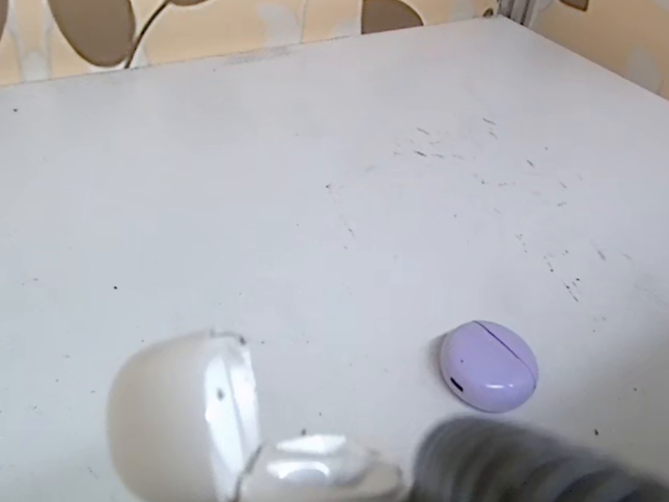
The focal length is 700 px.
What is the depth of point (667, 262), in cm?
47.8
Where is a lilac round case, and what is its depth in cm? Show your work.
Position in the image: (486, 358)
Endpoints: (457, 394), (520, 338)
Span in pixels = √((520 - 457)² + (394 - 338)²) = 84 px
True span ≈ 4.5 cm
Distance from the camera = focal length · true span / span in pixels = 700 · 4.5 / 84 = 37.5 cm
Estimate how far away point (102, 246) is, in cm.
41.8
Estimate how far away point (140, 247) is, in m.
0.422
